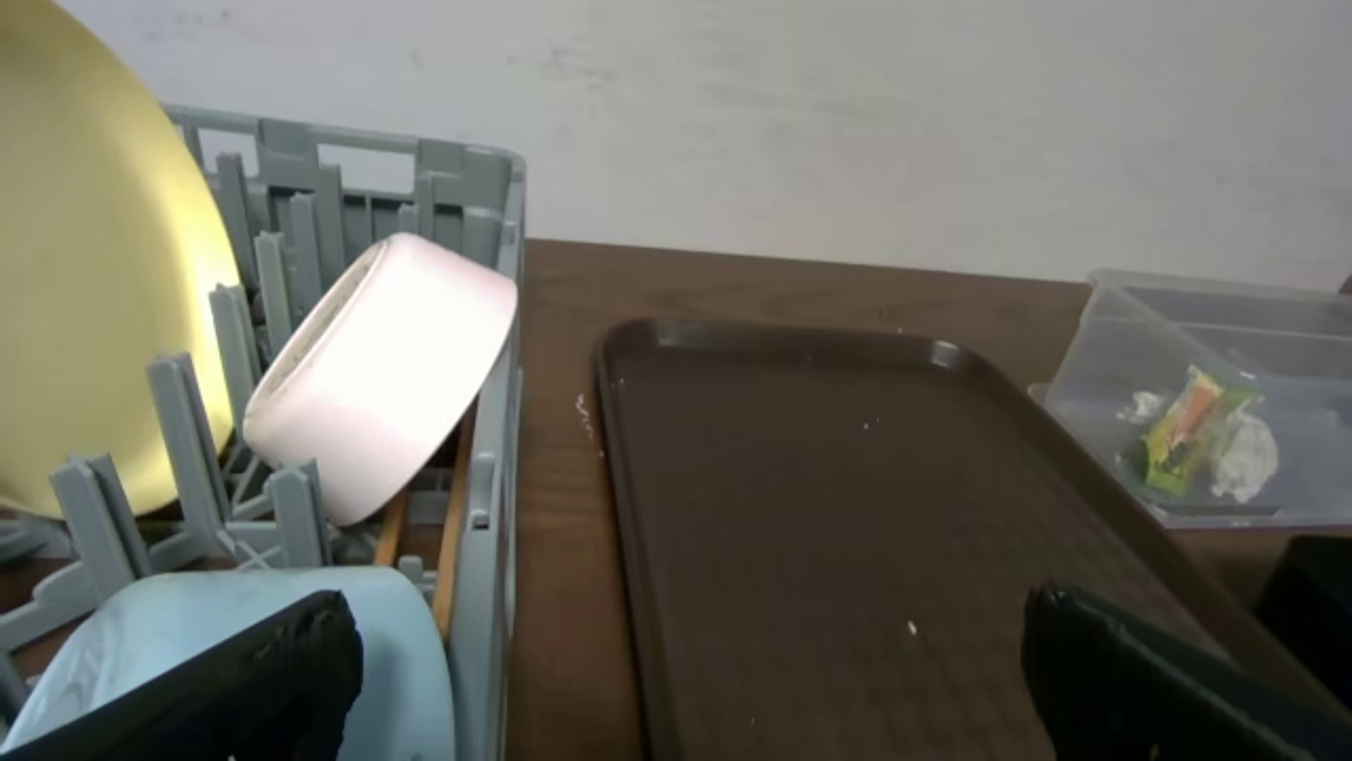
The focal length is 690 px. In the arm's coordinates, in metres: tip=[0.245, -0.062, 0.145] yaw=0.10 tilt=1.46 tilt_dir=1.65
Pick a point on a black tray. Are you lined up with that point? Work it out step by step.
Black tray: pixel (856, 489)
Where the gripper would land if it went straight down: below the picture
Gap right in the picture ≈ 0.130 m
Gap up in the picture ≈ 0.225 m
Picture right, in the arm's axes = (cos(yaw), sin(yaw)) = (cos(0.10), sin(0.10)) = (0.995, 0.100)
Picture up, in the arm's axes = (-sin(yaw), cos(yaw)) = (-0.100, 0.995)
Move = gap right × picture right + gap up × picture up = 0.130 × (0.995, 0.100) + 0.225 × (-0.100, 0.995) = (0.107, 0.237) m
Target = tip + move = (0.245, -0.062) + (0.107, 0.237) = (0.352, 0.175) m
Distance to move = √(0.107² + 0.237²) = 0.260 m
Lined up (within 0.02 m)? 0.260 ≥ 0.02, so no
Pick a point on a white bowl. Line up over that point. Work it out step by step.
White bowl: pixel (368, 387)
Where the gripper would land if it went straight down: below the picture
Gap right in the picture ≈ -0.092 m
Gap up in the picture ≈ 0.130 m
Picture right, in the arm's axes = (cos(yaw), sin(yaw)) = (cos(0.10), sin(0.10)) = (0.995, 0.100)
Picture up, in the arm's axes = (-sin(yaw), cos(yaw)) = (-0.100, 0.995)
Move = gap right × picture right + gap up × picture up = -0.092 × (0.995, 0.100) + 0.130 × (-0.100, 0.995) = (-0.105, 0.120) m
Target = tip + move = (0.245, -0.062) + (-0.105, 0.120) = (0.140, 0.058) m
Distance to move = √((-0.105)² + 0.120²) = 0.159 m
Lined up to begin with (within 0.02 m)? 0.159 ≥ 0.02, so no
